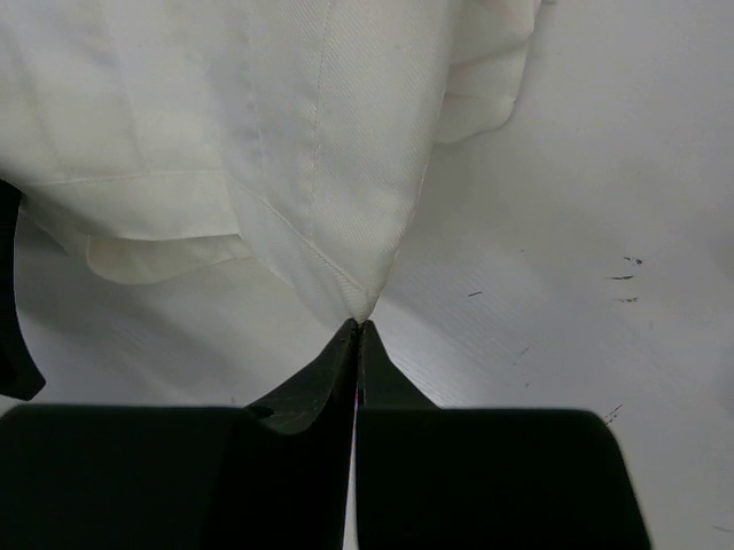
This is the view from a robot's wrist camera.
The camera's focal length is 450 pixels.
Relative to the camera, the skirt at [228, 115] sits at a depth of 19 centimeters.
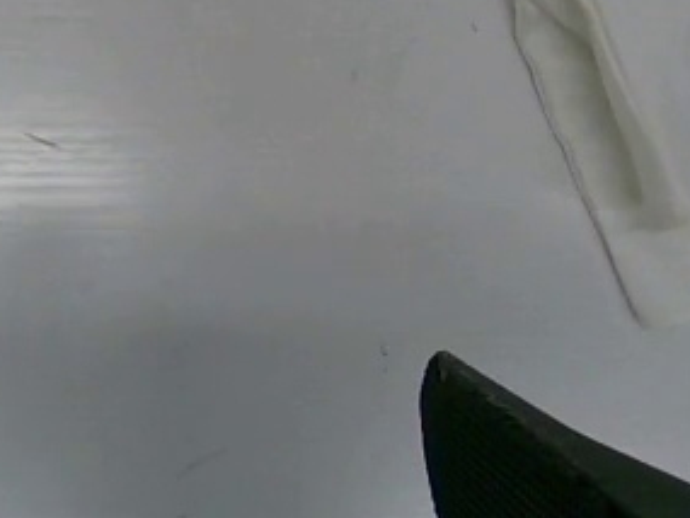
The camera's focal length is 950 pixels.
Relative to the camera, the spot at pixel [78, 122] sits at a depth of 32 centimeters.
